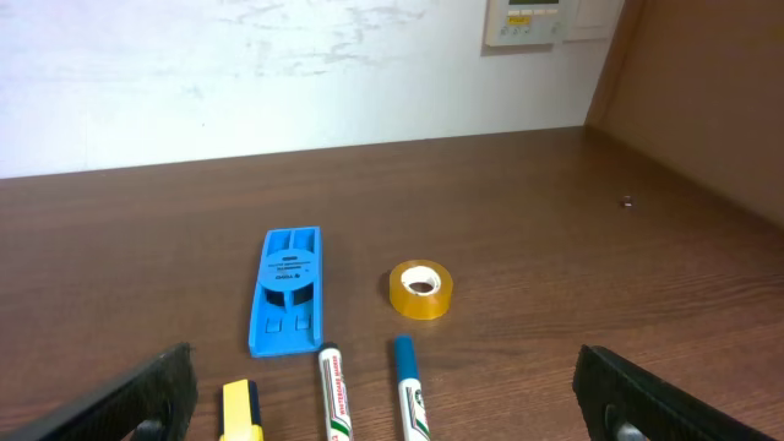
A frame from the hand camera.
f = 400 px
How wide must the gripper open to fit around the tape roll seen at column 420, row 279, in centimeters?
5.2 cm.
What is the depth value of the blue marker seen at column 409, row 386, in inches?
10.3 in.
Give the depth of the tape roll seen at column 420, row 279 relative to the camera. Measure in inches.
14.1 in.
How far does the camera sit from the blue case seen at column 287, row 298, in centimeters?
31.8 cm.
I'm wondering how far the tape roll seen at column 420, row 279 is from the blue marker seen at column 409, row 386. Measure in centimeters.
11.3 cm.
